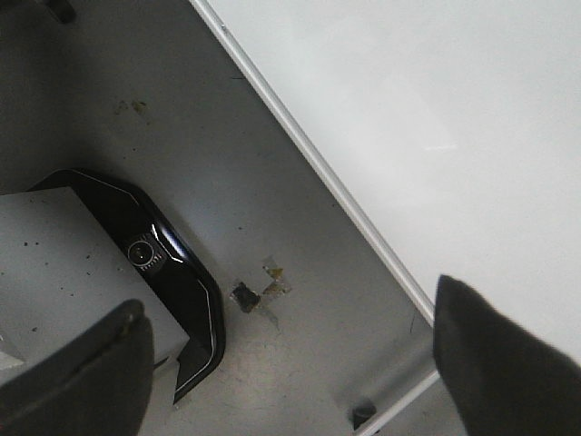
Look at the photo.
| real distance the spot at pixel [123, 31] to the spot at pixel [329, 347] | 90.7 cm |
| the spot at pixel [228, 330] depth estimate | 103.4 cm |
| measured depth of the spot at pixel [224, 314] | 103.8 cm |
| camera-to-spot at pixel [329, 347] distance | 105.3 cm |
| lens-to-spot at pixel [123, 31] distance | 110.0 cm |
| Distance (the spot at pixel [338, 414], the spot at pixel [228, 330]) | 31.9 cm |
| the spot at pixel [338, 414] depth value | 103.8 cm |
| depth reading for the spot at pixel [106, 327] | 9.5 cm |
